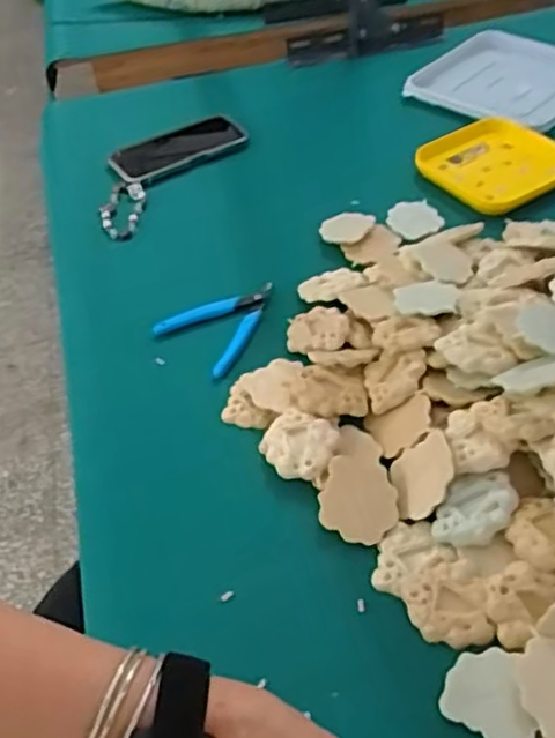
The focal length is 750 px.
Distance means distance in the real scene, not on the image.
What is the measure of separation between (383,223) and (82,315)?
0.325 meters

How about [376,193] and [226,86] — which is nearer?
[376,193]

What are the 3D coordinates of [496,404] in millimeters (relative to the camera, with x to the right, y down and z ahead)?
(163, 27, 559)

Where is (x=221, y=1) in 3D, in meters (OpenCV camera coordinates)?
(-0.093, -0.610, 1.267)

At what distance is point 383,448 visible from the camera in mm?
597

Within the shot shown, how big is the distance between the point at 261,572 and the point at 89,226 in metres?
0.479

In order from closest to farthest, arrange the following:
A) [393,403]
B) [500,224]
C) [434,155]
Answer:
[393,403] → [500,224] → [434,155]

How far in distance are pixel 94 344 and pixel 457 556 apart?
0.385 metres

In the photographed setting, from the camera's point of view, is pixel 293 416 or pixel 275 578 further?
pixel 293 416

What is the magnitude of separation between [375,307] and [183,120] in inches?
17.48

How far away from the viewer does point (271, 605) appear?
521 millimetres

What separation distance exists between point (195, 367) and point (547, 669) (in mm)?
379

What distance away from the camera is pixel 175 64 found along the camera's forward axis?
1250 millimetres

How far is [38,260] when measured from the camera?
79.79 inches

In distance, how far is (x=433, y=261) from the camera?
712 millimetres

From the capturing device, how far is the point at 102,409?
0.654 m

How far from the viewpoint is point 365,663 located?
0.485 meters

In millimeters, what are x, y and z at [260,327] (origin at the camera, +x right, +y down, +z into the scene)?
(-16, -39, 717)

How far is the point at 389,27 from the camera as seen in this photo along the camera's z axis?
1105 millimetres

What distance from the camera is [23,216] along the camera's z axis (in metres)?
2.135

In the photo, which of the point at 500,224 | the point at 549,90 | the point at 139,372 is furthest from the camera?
the point at 549,90

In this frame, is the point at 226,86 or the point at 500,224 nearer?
the point at 500,224

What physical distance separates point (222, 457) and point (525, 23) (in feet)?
2.937
